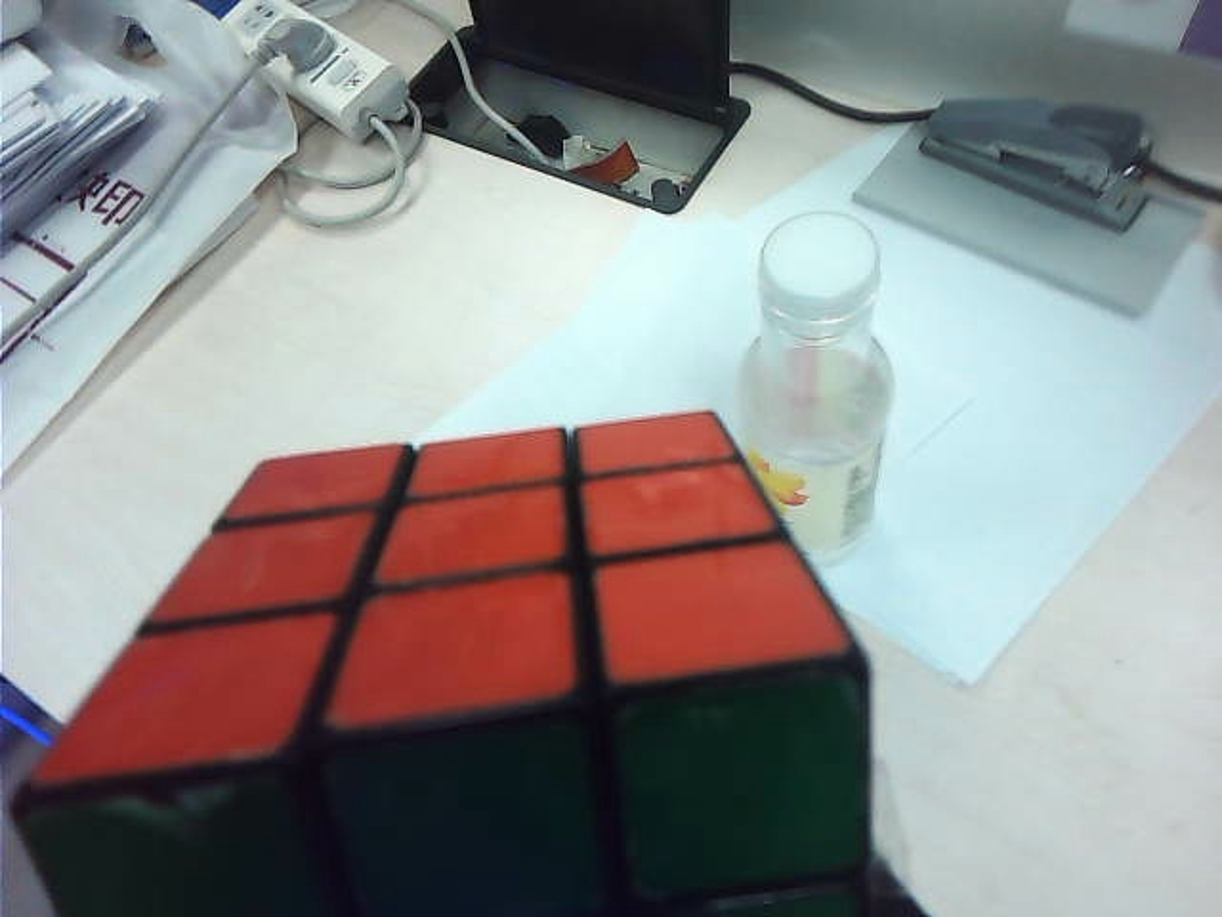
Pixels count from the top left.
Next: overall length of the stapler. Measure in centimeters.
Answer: 12.5 centimeters
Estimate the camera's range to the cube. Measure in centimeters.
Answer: 7.8 centimeters
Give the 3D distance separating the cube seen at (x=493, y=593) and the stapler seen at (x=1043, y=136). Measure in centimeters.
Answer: 53.7 centimeters
